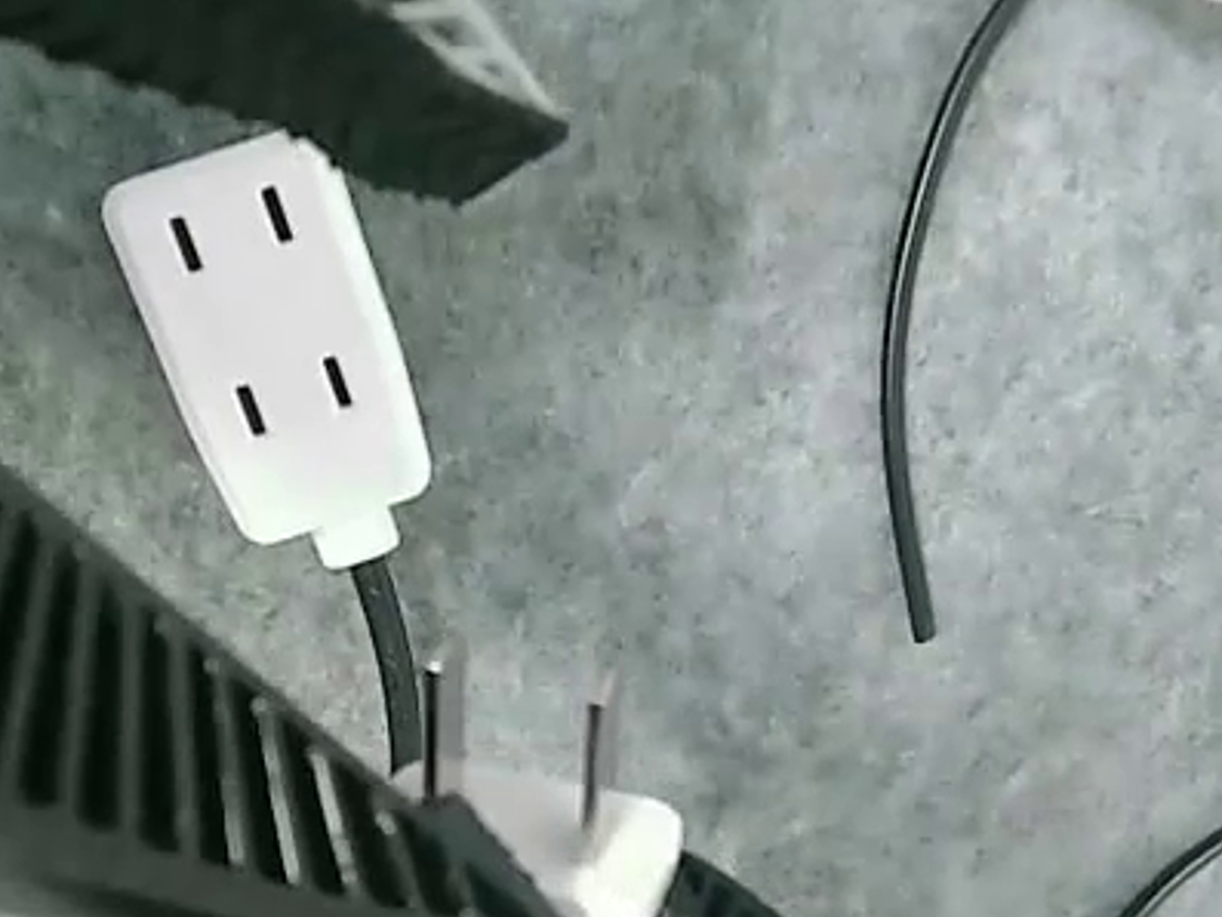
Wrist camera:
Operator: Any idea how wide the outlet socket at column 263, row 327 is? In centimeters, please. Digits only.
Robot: 3.0
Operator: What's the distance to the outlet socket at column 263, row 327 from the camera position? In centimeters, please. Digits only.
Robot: 17.9
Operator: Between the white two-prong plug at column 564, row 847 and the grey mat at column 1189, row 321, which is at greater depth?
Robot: grey mat
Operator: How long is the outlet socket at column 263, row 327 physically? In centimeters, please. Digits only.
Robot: 5.6
